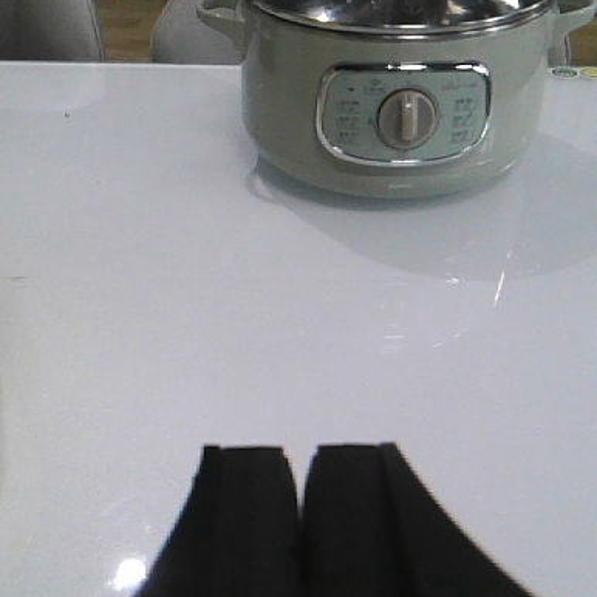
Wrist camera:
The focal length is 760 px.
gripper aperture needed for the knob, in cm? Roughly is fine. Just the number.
4

